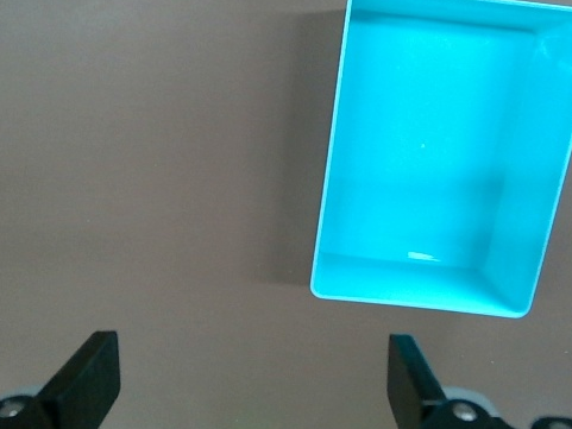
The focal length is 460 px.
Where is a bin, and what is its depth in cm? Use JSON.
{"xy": [446, 164], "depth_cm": 55.9}
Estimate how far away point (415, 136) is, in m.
0.55
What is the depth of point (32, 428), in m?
0.10
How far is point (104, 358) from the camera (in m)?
0.14
